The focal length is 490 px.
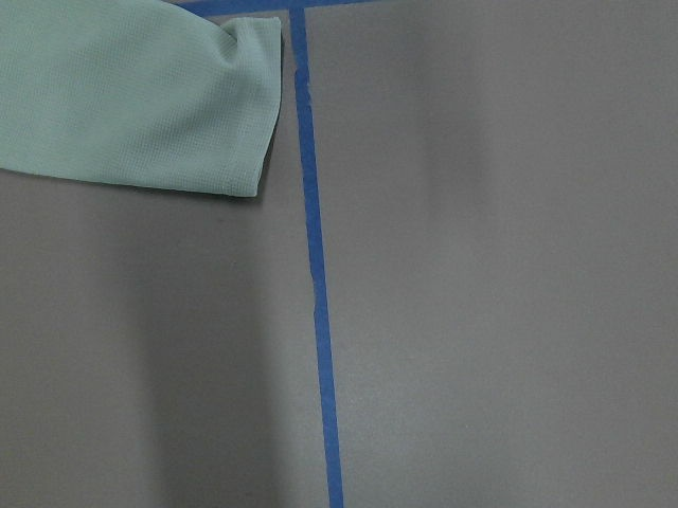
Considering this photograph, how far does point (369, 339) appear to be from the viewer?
0.34 meters

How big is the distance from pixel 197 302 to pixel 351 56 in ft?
0.64

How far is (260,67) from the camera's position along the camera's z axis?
32.1 centimetres

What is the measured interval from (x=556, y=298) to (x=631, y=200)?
8.2cm

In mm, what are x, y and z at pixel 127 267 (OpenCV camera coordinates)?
(-146, 10, 336)

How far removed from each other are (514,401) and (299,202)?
20.2cm

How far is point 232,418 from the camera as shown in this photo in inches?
13.52

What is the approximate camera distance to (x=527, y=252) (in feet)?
1.09

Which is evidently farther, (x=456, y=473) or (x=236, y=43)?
(x=456, y=473)

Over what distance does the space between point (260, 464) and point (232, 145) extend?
22.3cm

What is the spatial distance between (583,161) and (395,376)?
0.19 metres

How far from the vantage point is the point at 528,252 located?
1.091ft

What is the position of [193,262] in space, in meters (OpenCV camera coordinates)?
(-0.101, 0.007, 0.336)

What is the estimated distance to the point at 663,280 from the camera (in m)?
0.33

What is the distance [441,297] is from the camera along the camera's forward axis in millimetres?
336

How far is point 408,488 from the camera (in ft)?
1.12

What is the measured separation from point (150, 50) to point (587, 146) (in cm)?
29.6

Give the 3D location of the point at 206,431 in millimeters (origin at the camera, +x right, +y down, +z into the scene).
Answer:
(-94, 126, 344)

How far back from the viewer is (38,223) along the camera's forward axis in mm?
334
